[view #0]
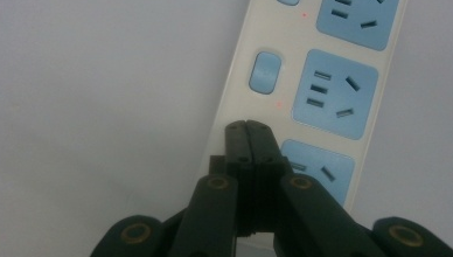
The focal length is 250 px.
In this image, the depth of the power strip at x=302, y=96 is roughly 11.6cm.
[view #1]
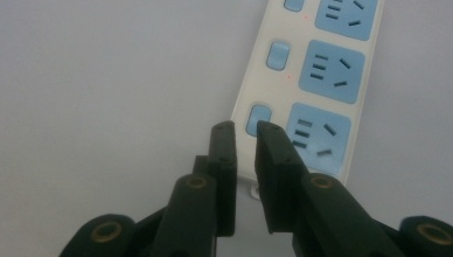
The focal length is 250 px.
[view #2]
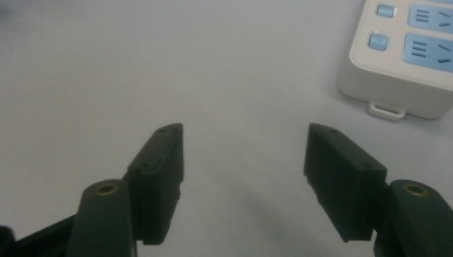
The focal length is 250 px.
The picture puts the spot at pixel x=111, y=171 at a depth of 16.0cm.
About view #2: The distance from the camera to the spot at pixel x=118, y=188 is 6.5cm.
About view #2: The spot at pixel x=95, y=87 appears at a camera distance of 20.2cm.
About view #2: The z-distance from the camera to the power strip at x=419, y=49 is 16.7cm.
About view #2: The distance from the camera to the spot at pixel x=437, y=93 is 15.2cm.
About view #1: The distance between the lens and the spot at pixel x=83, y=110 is 17.6cm.
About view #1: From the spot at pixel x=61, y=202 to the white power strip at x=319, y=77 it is 18.2cm.
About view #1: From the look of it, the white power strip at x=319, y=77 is 15.1cm from the camera.
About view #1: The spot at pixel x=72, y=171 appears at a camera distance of 16.8cm.
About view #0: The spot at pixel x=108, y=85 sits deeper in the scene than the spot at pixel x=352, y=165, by 2.2cm.
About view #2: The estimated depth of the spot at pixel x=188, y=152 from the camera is 16.5cm.
